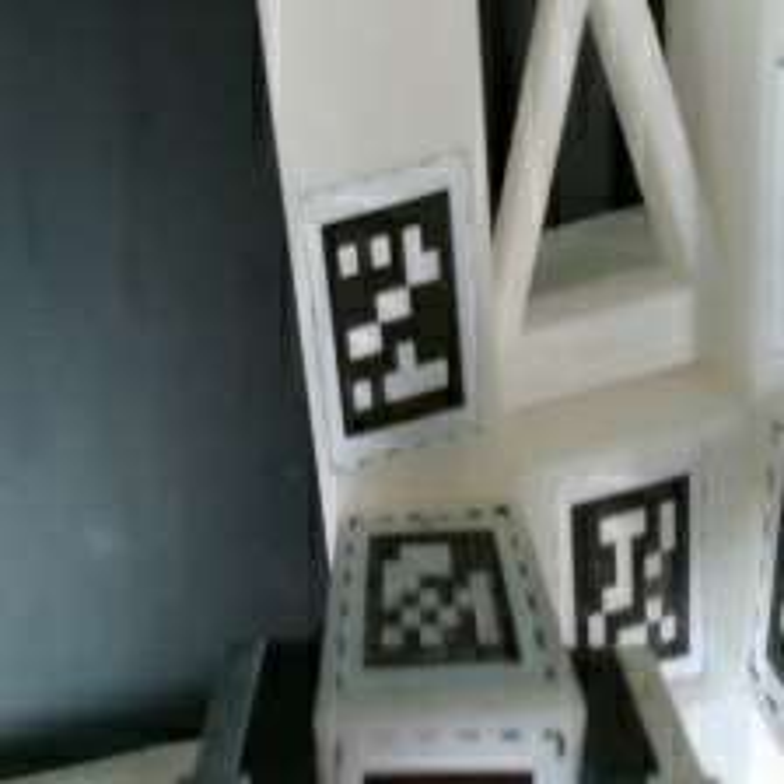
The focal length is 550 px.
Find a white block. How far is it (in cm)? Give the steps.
Position in the image: (446, 656)
Opposite edges: (327, 645), (558, 645)
Size in the image = 558 - 327 = 231 px
Real size ~ 2.8 cm
Distance = focal length * real size / size in the image = 550 * 2.8 / 231 = 6.7 cm
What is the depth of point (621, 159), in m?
0.180
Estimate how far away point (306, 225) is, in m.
0.084
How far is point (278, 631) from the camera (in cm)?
20.8
